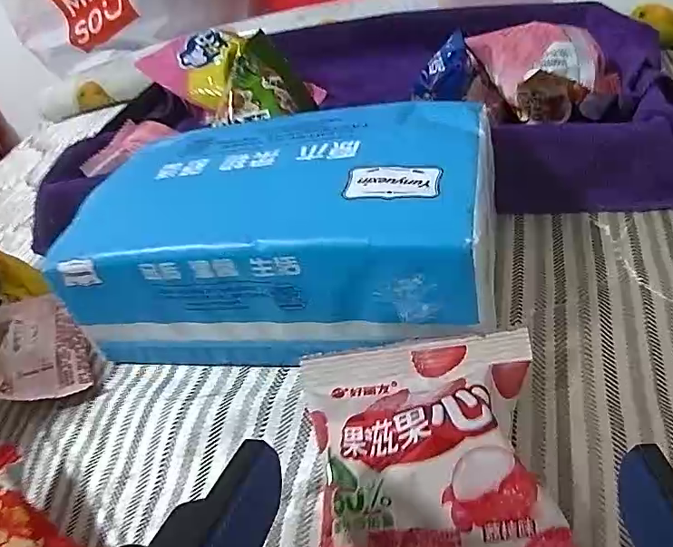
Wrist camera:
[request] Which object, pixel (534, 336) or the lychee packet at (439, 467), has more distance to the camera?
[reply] Pixel (534, 336)
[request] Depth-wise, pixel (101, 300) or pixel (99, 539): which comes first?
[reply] Pixel (99, 539)
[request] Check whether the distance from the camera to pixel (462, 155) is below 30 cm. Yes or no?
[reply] Yes
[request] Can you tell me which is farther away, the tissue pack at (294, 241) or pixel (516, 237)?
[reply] Pixel (516, 237)
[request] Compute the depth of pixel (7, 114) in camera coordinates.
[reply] 77.0 cm
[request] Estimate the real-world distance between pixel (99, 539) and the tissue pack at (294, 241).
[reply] 11.7 cm
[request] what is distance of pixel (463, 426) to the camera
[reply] 11.6 cm
